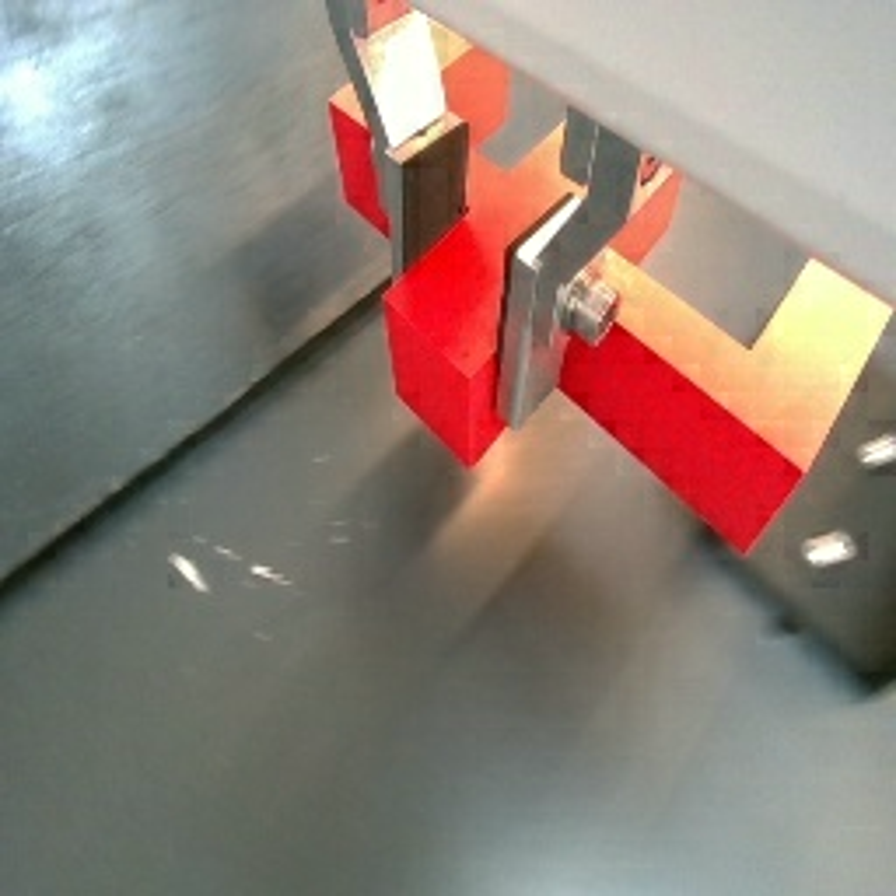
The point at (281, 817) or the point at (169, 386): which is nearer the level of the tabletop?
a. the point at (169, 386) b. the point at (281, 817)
b. the point at (281, 817)
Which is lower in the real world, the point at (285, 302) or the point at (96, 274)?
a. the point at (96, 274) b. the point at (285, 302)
b. the point at (285, 302)
